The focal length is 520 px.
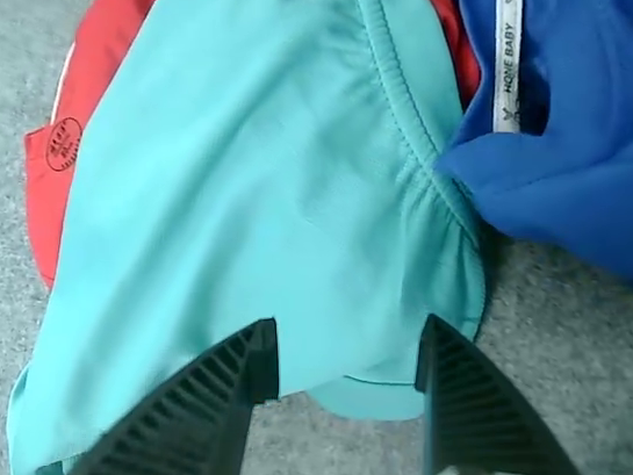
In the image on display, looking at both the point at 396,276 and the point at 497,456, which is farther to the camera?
the point at 396,276

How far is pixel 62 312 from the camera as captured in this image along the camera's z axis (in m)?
0.244

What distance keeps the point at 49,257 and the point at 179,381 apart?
21.2 centimetres

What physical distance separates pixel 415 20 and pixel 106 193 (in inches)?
5.64

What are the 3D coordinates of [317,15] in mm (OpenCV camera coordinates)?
(0, -79, 188)

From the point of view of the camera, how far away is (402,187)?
0.595ft

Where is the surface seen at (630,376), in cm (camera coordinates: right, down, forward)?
(11.4, 5.1, 19.2)

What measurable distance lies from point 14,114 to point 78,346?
0.635 ft

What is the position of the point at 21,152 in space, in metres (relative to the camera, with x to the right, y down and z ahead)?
(-0.181, -0.052, 0.321)

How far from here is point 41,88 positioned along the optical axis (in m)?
0.319

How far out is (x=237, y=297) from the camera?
0.194 m

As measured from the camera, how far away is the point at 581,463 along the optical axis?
194mm

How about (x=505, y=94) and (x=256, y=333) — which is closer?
(x=256, y=333)

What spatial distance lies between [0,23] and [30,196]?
0.433 feet

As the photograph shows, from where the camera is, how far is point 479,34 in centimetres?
19.9

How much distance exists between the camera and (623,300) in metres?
0.195

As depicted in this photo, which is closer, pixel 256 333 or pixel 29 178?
pixel 256 333

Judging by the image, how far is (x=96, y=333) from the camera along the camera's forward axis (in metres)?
0.203

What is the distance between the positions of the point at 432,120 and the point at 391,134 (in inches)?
0.60

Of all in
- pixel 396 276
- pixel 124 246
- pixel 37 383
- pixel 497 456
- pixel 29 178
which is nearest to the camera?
pixel 497 456

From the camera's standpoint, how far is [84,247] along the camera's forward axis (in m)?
0.234

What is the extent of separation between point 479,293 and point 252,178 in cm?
9.2

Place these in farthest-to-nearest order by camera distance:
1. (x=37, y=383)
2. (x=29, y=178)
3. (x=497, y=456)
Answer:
1. (x=29, y=178)
2. (x=37, y=383)
3. (x=497, y=456)
